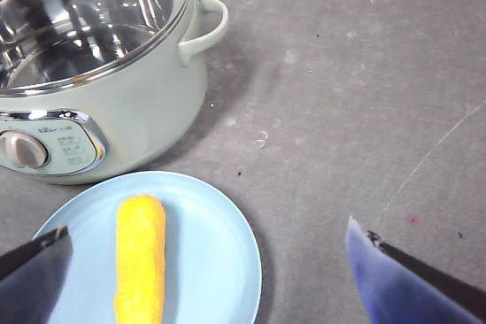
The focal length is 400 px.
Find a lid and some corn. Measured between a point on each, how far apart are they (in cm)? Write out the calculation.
Lid: pixel (5, 42), depth ≈ 42.2 cm
Corn: pixel (141, 216), depth ≈ 33.2 cm
Gap across the image ≈ 23.3 cm
Depth gap = 42.2 - 33.2 = 9.0 cm
Distance = sqrt(gap across the image^2 + depth gap^2) = sqrt(23.3^2 + 9.0^2) = 25.0 cm
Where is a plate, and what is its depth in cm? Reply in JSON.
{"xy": [212, 298], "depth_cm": 31.8}
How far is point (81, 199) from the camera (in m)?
0.368
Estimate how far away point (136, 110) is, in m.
0.336
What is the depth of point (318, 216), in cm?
35.9
